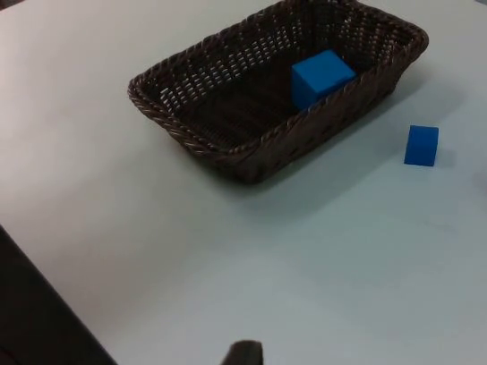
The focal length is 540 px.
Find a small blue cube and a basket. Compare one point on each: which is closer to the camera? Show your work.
Small blue cube: at (323, 73), depth ≈ 56.4 cm
Basket: at (219, 96), depth ≈ 63.7 cm
Depths: 56.4 < 63.7
Closer: small blue cube
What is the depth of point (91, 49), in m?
0.745
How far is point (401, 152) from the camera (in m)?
0.574
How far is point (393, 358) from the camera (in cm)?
42.0
